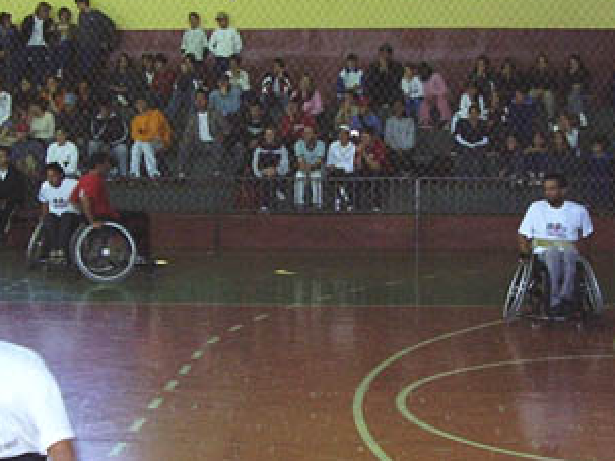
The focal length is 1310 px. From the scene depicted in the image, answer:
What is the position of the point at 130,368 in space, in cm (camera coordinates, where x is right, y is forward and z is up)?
(-112, 832, -88)

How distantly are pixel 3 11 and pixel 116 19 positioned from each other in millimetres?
1594

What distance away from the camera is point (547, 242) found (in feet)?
32.6

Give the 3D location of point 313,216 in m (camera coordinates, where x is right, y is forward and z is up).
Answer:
(0.07, 15.46, 0.17)

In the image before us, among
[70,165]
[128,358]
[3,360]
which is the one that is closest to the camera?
[3,360]

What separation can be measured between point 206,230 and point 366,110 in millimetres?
2468

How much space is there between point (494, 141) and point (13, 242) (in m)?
5.86

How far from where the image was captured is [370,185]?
50.2ft

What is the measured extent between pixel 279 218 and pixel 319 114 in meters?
1.72

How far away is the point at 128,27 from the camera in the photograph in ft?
60.0

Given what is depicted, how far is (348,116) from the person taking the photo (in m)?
16.0

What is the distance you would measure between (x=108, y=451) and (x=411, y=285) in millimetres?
6433

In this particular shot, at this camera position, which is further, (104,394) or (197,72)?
(197,72)

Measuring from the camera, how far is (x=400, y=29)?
59.1 ft

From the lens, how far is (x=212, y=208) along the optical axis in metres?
15.6

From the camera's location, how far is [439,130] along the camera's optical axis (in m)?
16.4

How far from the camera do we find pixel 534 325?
392 inches

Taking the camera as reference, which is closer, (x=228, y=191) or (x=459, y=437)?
(x=459, y=437)

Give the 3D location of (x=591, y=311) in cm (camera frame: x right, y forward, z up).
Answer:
(222, 1028, -63)

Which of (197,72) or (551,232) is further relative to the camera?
(197,72)

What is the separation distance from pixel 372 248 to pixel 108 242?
395 centimetres

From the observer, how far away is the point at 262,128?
16.1 meters

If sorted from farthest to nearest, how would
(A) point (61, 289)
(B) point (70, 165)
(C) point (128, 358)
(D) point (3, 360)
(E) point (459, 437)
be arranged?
(B) point (70, 165)
(A) point (61, 289)
(C) point (128, 358)
(E) point (459, 437)
(D) point (3, 360)
